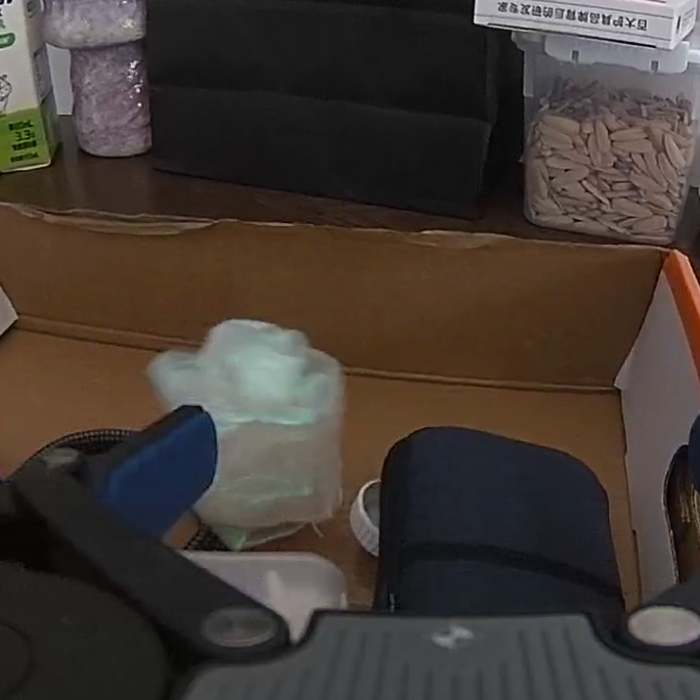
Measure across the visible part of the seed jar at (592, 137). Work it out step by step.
Physical size ≈ 9.8 cm
Edge pixels: (526, 141), (696, 133)
Apparent size = √((696 - 526)² + (141 - 133)²) = 170 px
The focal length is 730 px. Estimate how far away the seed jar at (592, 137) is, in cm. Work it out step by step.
Distance from the camera = focal length · physical size / apparent size = 730 · 9.8 / 170 = 42.1 cm
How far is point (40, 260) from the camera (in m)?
0.299
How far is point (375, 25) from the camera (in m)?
0.418
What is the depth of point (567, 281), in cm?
27.5
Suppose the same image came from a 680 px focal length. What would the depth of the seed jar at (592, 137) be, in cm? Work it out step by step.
Distance from the camera = focal length · physical size / apparent size = 680 · 9.8 / 170 = 39.2 cm
